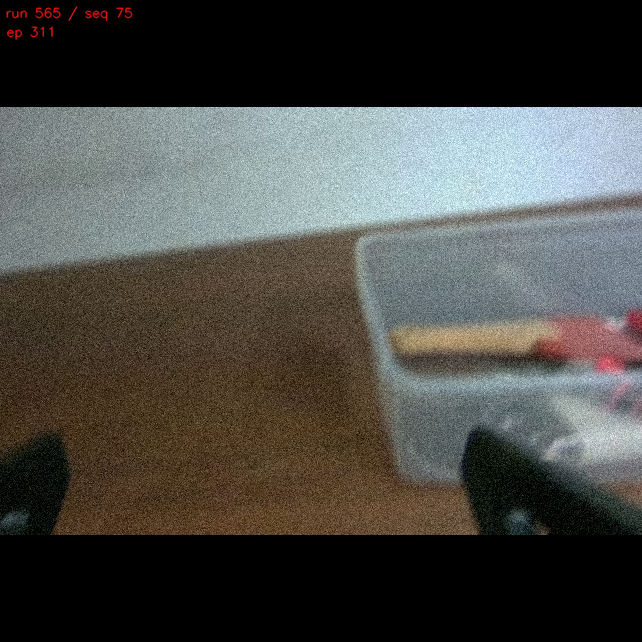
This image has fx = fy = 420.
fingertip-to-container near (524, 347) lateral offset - 8.0in right
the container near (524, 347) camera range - 12.9in
